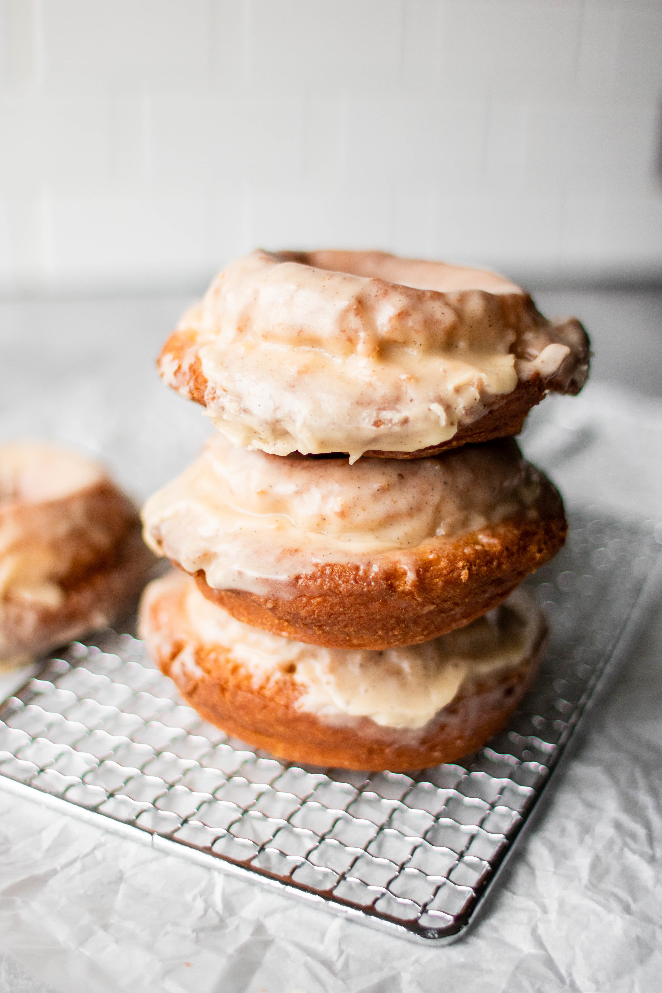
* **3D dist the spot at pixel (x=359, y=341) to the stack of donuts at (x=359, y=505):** 1.4 inches
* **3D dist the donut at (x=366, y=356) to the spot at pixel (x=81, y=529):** 5.1 inches
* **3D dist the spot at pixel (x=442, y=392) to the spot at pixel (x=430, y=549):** 1.4 inches
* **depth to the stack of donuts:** 11.2 inches
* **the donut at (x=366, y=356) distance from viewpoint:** 10.7 inches
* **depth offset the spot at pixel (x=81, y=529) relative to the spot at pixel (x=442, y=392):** 4.0 inches
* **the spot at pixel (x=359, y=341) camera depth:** 10.7 inches
